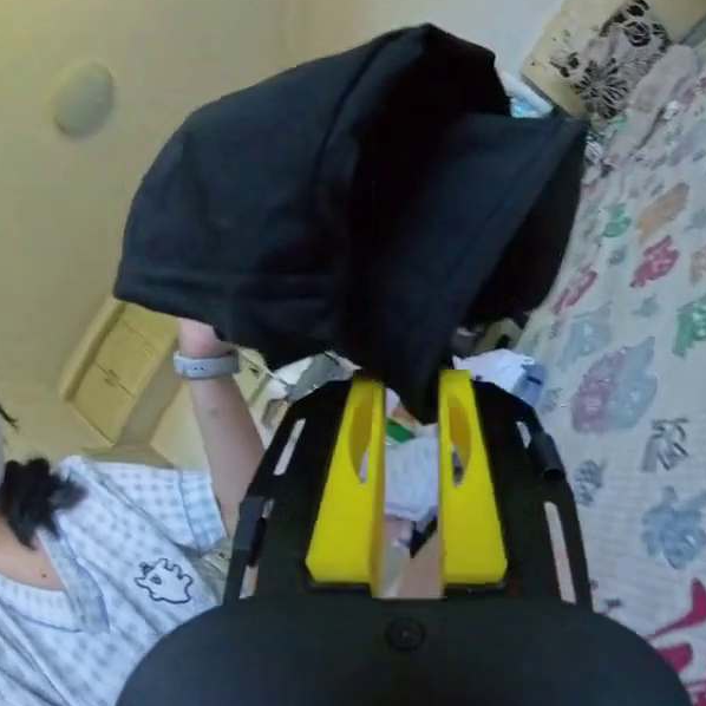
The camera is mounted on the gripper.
> What is the distance between the camera and pixel [622, 575]?
7.3 in.
> Pick the nearer of pixel [163, 387] and pixel [554, 399].
I'd say pixel [554, 399].
> Estimate how far from the lens pixel [474, 489] is.
It's about 2.7 in away.
> How far do you reckon pixel [363, 544] is from pixel [312, 529]?
~0.5 in
> What is the distance between pixel [619, 259] and pixel [622, 575], measured point to point?
23.1 in
> How much distance separates the camera from pixel [619, 259]?
Roughly 20.0 in from the viewpoint.
